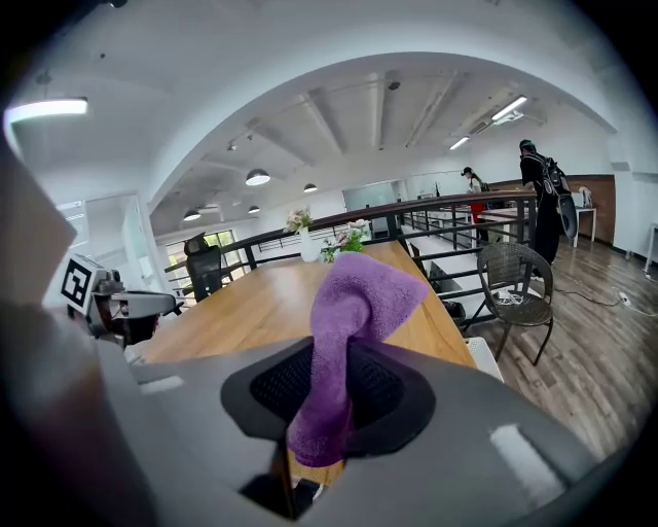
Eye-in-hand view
what depth is point (349, 299) at
(in cm) Tell me briefly.
Answer: 10.7 cm or so.
Tell me the distance from the viewpoint to the cloth at (344, 339). (in cm) Answer in a sentence.
Answer: The cloth at (344, 339) sits about 9.6 cm away.
Measure how far the cloth at (344, 339) and point (371, 358) are from each other. (in cm) Tell me briefly.
Answer: Somewhere around 2.7 cm.
What's the depth of point (235, 318) in this frame? (in cm) Answer in a sentence.
Answer: I'd say 43.6 cm.
Point (380, 280) and point (468, 197): which of them is farther from the lens? Answer in a sentence.
Answer: Point (468, 197) is more distant.
I'd like the distance from the camera to point (371, 358). (in cm) Tell me briefly.
Answer: Maybe 7.2 cm.
Which one's further back, point (334, 124) or point (396, 315)? Tell me briefly.
Answer: Point (334, 124), by depth.
how far apart point (380, 280) and point (334, 124)
(in cm) Tell me briefly.
Answer: About 520.7 cm apart.
